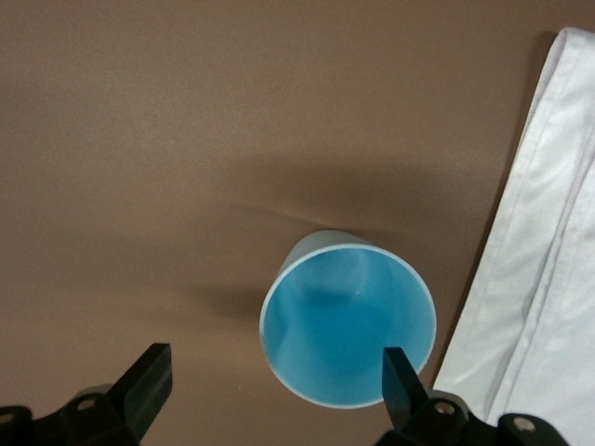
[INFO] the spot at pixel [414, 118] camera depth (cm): 21.8
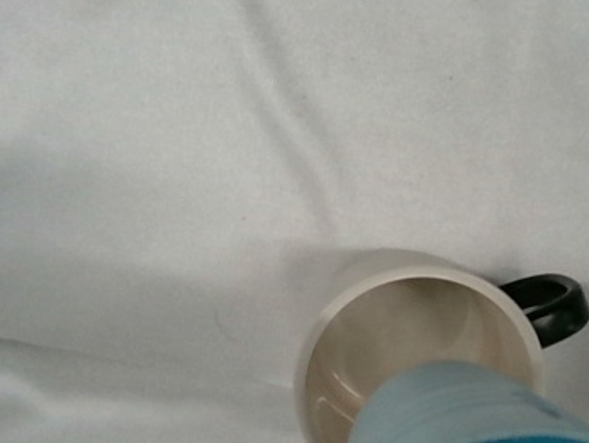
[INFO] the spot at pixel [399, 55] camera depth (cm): 31.0
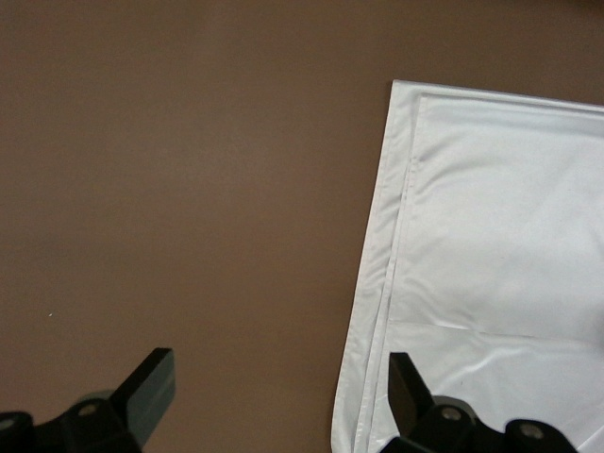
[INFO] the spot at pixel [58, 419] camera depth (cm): 10.4
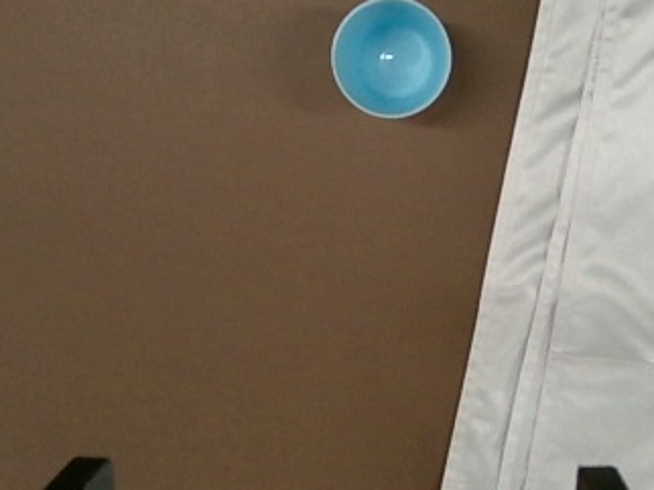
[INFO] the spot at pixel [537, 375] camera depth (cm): 59.8
